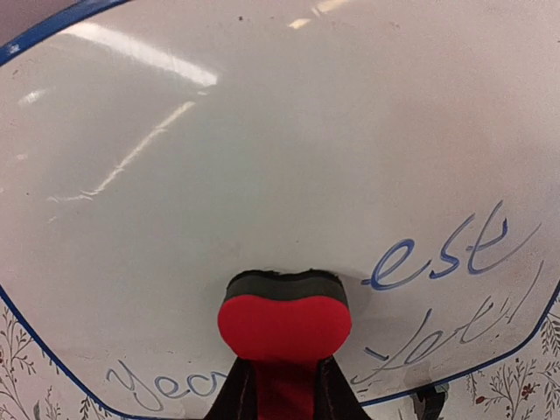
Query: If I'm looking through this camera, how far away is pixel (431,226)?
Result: About 90 millimetres
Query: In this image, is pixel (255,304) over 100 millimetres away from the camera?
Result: No
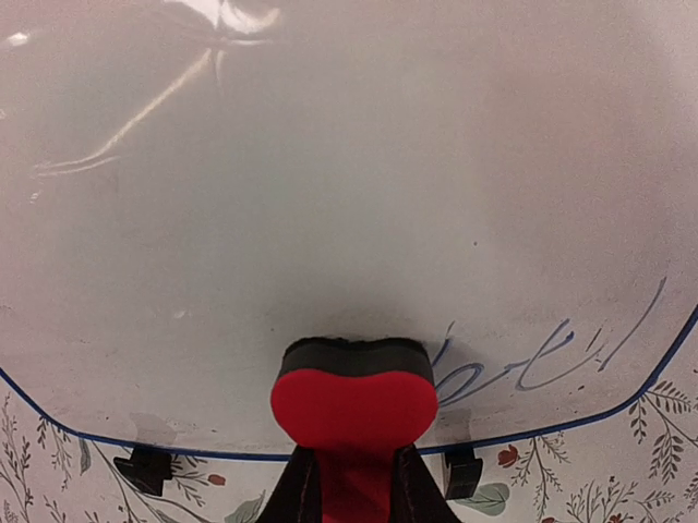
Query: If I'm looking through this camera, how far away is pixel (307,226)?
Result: About 71 millimetres
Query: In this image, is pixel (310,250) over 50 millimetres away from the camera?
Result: Yes
